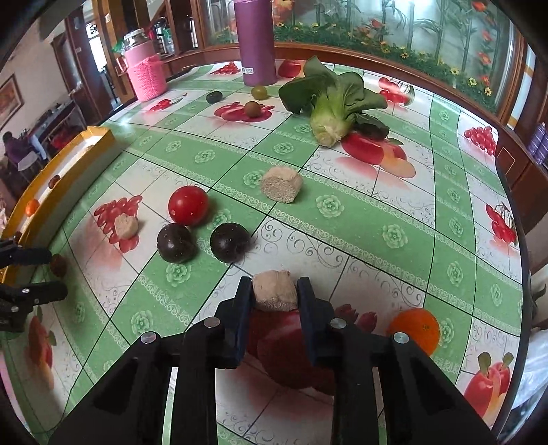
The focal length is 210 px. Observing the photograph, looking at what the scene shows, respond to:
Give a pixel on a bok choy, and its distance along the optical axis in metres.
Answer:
(334, 102), 0.186 metres

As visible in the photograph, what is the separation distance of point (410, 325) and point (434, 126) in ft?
1.087

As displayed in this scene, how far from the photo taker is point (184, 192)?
0.454 feet

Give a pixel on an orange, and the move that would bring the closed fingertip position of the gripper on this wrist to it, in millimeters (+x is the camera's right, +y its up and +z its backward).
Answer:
[416,329], offset (76, -17, 46)

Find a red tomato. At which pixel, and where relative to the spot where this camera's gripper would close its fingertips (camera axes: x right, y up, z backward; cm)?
(187,205), offset (-5.9, 5.2, -0.7)

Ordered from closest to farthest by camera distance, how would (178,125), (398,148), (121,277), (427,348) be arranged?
1. (427,348)
2. (121,277)
3. (398,148)
4. (178,125)

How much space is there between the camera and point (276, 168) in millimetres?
149

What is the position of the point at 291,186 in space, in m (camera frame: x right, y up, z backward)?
(0.013, 0.030, -0.146)

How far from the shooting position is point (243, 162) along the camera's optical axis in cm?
19.5

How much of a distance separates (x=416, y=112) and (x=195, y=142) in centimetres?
35.3

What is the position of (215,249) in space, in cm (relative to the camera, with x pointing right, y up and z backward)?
(-3.6, -1.3, -13.0)

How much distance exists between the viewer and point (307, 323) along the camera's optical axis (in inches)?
3.27

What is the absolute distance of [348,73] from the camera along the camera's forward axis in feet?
0.612

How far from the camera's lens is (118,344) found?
0.346 ft

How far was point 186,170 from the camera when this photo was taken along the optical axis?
194 millimetres

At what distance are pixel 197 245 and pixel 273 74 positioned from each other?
34.4 cm

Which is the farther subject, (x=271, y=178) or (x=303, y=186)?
(x=303, y=186)

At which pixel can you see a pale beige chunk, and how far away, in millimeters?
(275, 290), 106 millimeters

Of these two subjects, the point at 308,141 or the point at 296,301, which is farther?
the point at 308,141

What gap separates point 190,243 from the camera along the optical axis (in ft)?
0.447

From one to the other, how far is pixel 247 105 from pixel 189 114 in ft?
0.337
